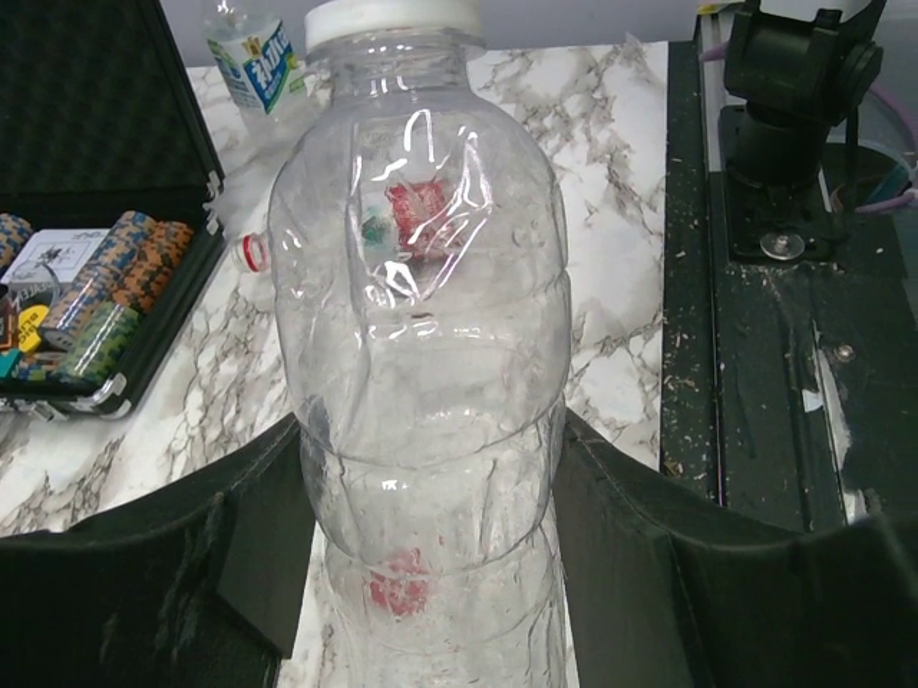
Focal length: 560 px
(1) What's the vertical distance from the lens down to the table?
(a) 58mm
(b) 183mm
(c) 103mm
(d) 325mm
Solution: (d)
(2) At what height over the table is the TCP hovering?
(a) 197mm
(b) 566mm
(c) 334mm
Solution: (a)
